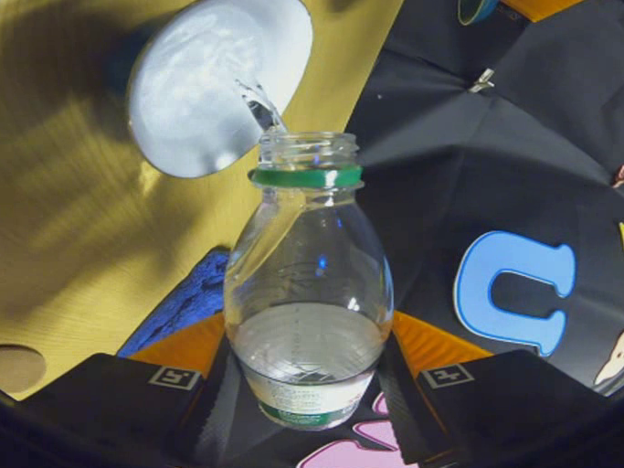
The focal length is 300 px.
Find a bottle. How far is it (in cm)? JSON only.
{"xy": [308, 274], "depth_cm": 9.2}
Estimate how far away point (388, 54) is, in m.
0.401
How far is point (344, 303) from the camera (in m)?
0.093
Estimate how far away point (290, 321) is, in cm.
9.3
